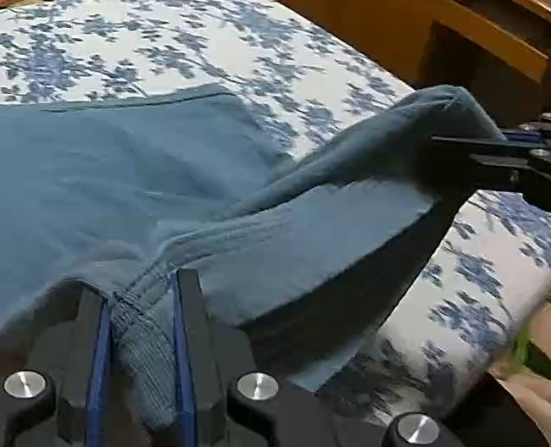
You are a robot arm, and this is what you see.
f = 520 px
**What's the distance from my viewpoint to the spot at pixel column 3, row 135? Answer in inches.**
About 11 in

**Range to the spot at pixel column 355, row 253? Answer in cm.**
About 16 cm

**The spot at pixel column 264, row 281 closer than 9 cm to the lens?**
No

